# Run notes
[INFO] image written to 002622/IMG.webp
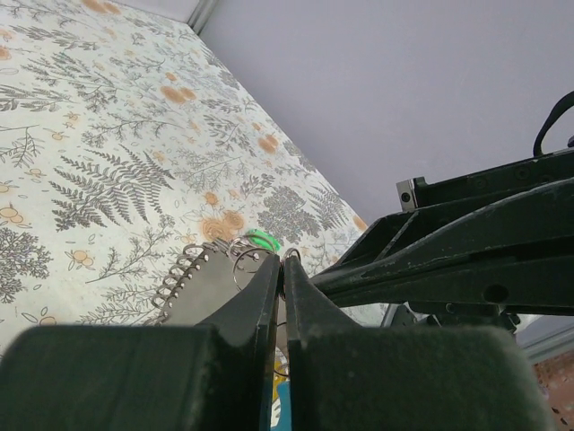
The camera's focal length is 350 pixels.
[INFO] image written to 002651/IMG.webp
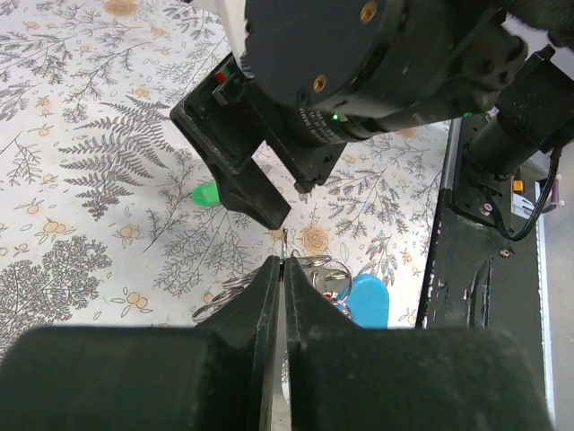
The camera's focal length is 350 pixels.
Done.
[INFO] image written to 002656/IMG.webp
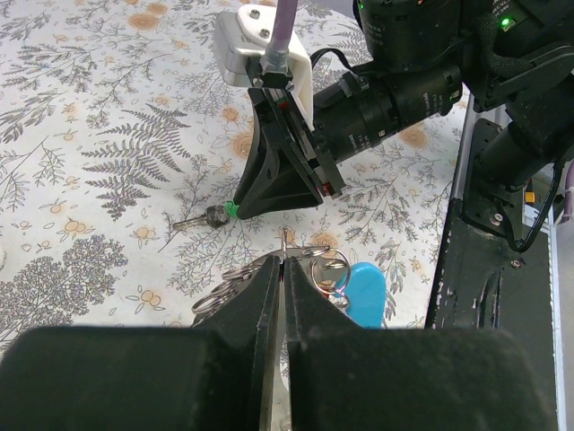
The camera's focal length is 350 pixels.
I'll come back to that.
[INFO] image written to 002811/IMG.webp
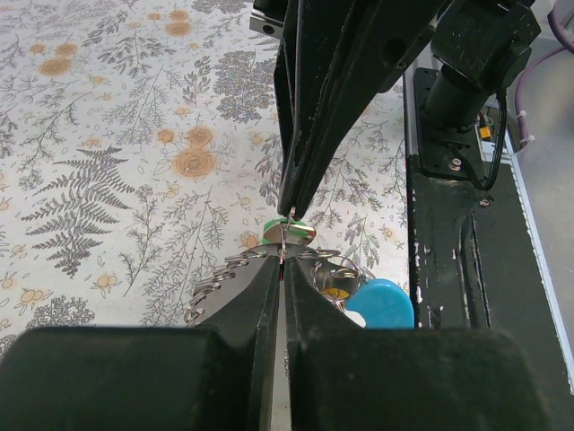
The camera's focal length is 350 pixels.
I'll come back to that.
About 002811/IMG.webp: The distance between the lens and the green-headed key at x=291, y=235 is 16.4cm.
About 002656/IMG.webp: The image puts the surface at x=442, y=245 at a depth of 37.9cm.
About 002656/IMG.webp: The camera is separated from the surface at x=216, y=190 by 35.2cm.
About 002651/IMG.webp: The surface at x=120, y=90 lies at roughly 38.1cm from the camera.
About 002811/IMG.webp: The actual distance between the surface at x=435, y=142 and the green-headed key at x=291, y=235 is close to 31.3cm.
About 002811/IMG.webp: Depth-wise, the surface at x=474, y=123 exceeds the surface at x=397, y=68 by 26.6cm.
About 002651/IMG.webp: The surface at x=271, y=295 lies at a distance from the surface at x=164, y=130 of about 31.6cm.
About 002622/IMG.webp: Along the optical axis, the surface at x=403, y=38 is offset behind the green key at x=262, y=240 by 20.5cm.
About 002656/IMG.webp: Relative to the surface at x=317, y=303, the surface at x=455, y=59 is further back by 13.7cm.
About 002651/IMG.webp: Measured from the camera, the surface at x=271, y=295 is 10.0cm away.
